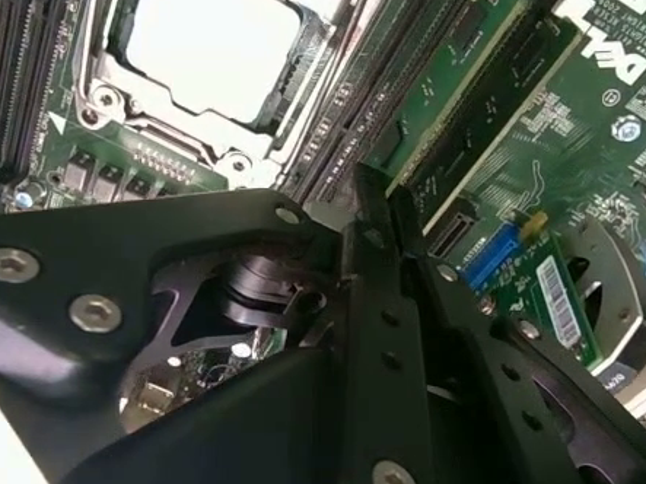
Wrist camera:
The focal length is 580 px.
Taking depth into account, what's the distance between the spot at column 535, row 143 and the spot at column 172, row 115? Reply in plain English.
The straight-line distance between the spot at column 535, row 143 and the spot at column 172, row 115 is 11.5 cm.
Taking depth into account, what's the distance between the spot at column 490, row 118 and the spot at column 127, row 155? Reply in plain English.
The straight-line distance between the spot at column 490, row 118 and the spot at column 127, row 155 is 12.1 cm.
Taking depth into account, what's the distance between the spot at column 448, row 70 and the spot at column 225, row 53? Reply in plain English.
The straight-line distance between the spot at column 448, row 70 and the spot at column 225, row 53 is 6.4 cm.
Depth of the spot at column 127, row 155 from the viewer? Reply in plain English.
From where the picture was taken, the spot at column 127, row 155 is about 19.9 cm away.
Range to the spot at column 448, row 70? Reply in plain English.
The spot at column 448, row 70 is at a depth of 15.8 cm.
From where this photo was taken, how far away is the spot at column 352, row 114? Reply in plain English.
The spot at column 352, row 114 appears at a camera distance of 17.8 cm.
